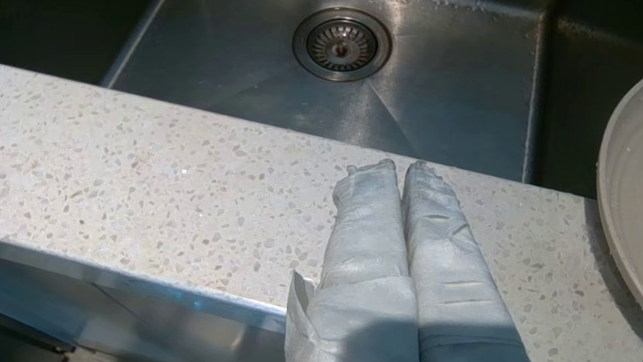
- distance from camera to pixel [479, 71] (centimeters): 58.1
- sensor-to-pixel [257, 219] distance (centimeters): 24.6
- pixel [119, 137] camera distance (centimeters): 27.1
